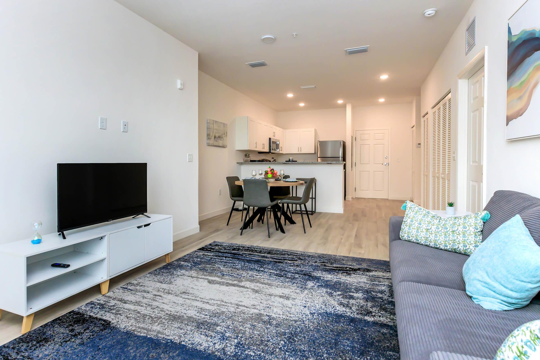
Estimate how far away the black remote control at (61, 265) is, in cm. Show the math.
Edge pixels: (51, 264), (69, 266)
Actual span parallel to the image plane: about 13.1 cm
Span in the image = sqrt((69 - 51)^2 + (266 - 264)^2) = 18 px
Focal length: about 270 px
Depth = focal length * actual span / span in the image = 270 * 13.1 / 18 = 196.5 cm
